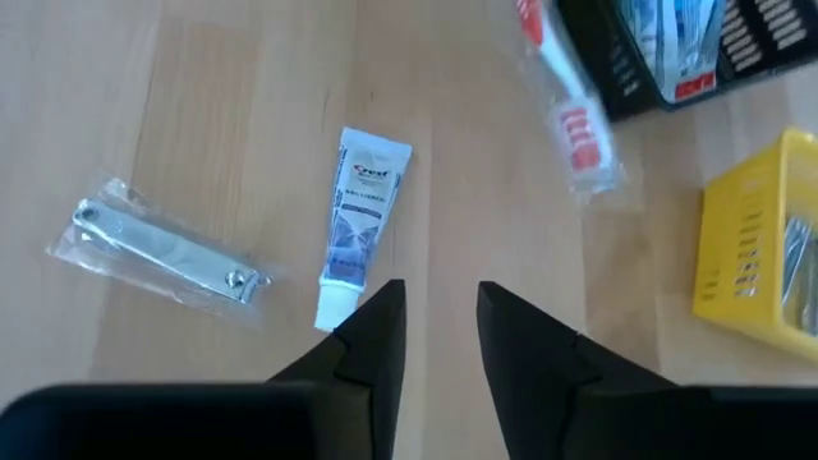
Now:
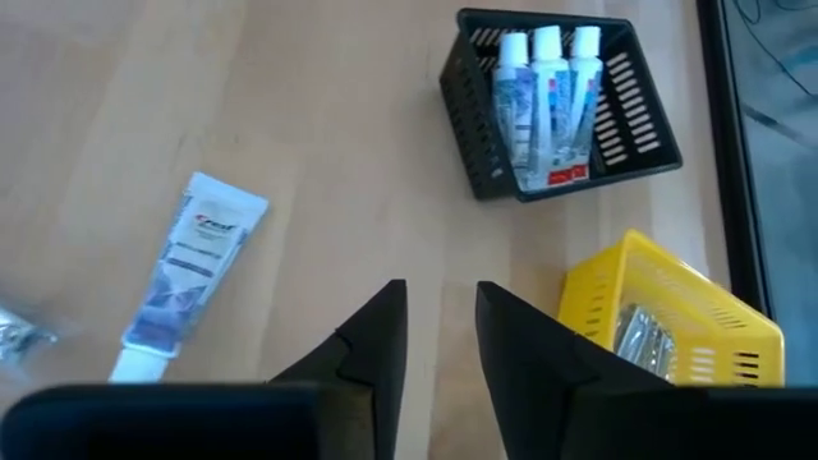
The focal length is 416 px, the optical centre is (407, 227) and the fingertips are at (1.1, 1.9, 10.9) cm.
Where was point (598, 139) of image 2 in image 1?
[725, 43]
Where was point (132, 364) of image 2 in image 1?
[332, 299]
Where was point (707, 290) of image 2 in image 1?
out of view
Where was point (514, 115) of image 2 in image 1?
[638, 26]
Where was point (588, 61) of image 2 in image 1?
out of view
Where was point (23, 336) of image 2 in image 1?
[247, 280]
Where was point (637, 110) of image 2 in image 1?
[773, 1]
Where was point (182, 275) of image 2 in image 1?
[357, 218]
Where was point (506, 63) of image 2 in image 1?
out of view
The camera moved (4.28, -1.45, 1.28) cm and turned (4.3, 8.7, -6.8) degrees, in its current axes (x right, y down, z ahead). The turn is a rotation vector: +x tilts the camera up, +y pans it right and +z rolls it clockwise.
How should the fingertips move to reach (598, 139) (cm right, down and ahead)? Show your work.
Same point in image 1: (725, 43)
Lens distortion: small
Corrected for the turn = (725, 43) rotated by (-4.3, -8.7, 6.8) degrees = (643, 125)
Parallax in x = 643 - 598 = 45 px
Pixels from centre = 643 - 407 = 236 px
Depth = (focal length × move right - pixels from centre × move ahead) / parallax = (416 × 4.28 - 236 × 1.28) / 45 = (1780.48 - 302.08) / 45 = 1478.4 / 45 = 32.9 cm
Right of the camera ≈ 15.3 cm
Down from the camera ≈ -7.0 cm
Offset = (right, down, depth) - fingertips = (15.3, -7.0, 32.9) - (1.1, 1.9, 10.9) = (14.2, -8.9, 22.0) cm
Between the fingers? no
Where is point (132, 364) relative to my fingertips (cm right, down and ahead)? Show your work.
Same point in image 1: (332, 299)
Lens distortion: small
Corrected for the turn = (332, 299) rotated by (-4.3, -8.7, 6.8) degrees = (252, 322)
Parallax in x = 252 - 132 = 120 px
Pixels from centre = 252 - 407 = -155 px
Depth = (focal length × move right - pixels from centre × move ahead) / parallax = (416 × 4.28 - (-155) × 1.28) / 120 = (1780.48 - (-198.4)) / 120 = 1978.88 / 120 = 16.5 cm
Right of the camera = (x - centre x) × depth / focal length = (132 - 407) × 16.5 / 416 = -10.9 cm
Down from the camera = (y - centre y) × depth / focal length = (364 - 227) × 16.5 / 416 = 5.4 cm
Offset = (right, down, depth) - fingertips = (-10.9, 5.4, 16.5) - (1.1, 1.9, 10.9) = (-12.0, 3.5, 5.6) cm
Between the fingers? no
